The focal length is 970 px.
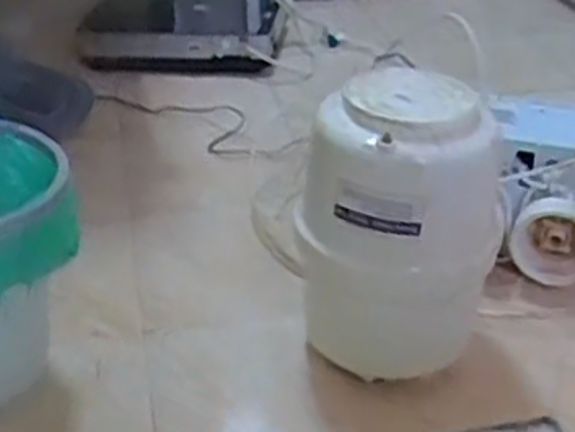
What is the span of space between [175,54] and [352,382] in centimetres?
93.8

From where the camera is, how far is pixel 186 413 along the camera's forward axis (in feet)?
3.71

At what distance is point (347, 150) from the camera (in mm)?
1014

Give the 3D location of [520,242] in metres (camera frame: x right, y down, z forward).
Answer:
(0.322, 0.036, 1.330)

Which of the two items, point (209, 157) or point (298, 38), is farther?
point (298, 38)

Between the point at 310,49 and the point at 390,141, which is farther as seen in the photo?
the point at 310,49

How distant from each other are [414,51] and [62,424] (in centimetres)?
135.0

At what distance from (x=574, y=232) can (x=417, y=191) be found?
377 mm

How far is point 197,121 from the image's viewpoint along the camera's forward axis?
1.74 m

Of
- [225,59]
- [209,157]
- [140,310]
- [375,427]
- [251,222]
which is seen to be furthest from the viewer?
[225,59]

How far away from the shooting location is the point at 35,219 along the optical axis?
3.234 feet

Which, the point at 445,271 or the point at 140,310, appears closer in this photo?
the point at 445,271

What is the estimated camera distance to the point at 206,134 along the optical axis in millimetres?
1737

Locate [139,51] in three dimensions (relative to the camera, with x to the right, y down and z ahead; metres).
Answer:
(-0.286, -0.318, 1.878)

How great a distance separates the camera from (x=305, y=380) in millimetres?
1155

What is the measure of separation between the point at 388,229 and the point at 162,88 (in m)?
0.91

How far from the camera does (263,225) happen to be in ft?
4.70

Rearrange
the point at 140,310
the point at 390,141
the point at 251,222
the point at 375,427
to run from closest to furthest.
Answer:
1. the point at 390,141
2. the point at 375,427
3. the point at 140,310
4. the point at 251,222

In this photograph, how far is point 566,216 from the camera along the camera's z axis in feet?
4.21

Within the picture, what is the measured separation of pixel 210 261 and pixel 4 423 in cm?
40.0

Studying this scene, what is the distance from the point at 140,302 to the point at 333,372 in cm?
30.6

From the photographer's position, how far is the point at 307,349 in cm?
118.8

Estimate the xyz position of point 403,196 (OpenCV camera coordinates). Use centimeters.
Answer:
(12.1, -2.0, 100.8)
